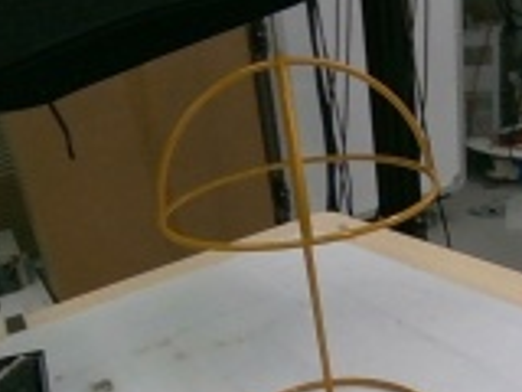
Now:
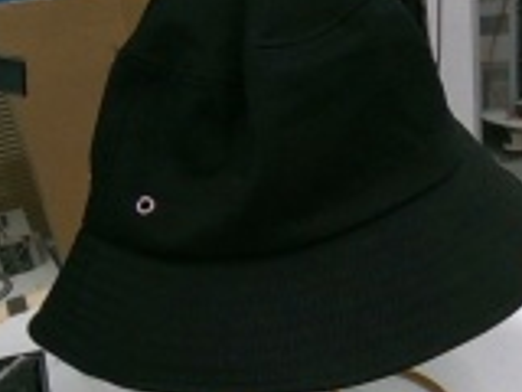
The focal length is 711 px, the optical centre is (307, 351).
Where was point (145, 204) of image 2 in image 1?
moved
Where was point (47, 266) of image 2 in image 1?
[35, 286]
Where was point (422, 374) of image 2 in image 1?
[415, 390]
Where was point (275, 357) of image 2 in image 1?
moved
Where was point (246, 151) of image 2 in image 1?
moved
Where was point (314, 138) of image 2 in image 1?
moved
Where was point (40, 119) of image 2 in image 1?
[30, 141]
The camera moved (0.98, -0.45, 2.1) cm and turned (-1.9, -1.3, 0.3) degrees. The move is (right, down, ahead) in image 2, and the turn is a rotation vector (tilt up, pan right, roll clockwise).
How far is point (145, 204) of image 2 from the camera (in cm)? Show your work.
Same point in image 1: it moved, so can't triangulate
Depth by eye ≈ 34.5 cm
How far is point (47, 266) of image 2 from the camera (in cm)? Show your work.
Same point in image 1: (35, 286)
Lens distortion: small
Corrected for the turn = (35, 286) rotated by (1.9, 1.3, -0.3) degrees = (52, 264)
Parallax in x = 52 − 47 = 5 px, too small to triangulate
Depth by eye ≈ 268.6 cm
